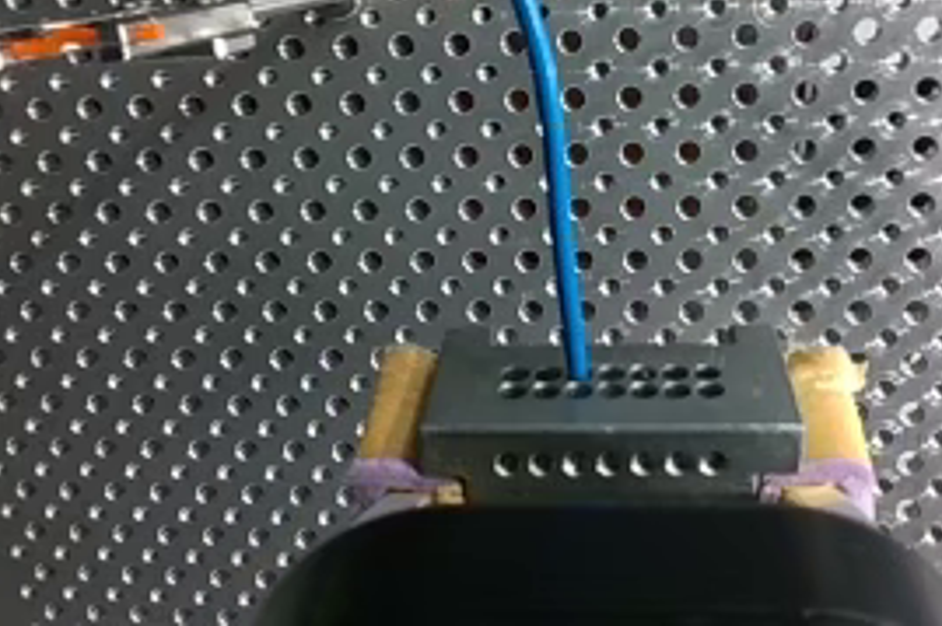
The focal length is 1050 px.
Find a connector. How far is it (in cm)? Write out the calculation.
Location: (611, 414)
Opposite edges: (421, 419), (796, 414)
Size in pixels = sqrt((796 - 421)^2 + (419 - 414)^2) = 375 px
Actual size: about 4.0 cm
Distance = focal length * actual size / size in pixels = 1050 * 4.0 / 375 = 11.2 cm
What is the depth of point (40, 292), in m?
0.416
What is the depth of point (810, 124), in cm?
36.3
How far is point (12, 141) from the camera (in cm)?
39.8
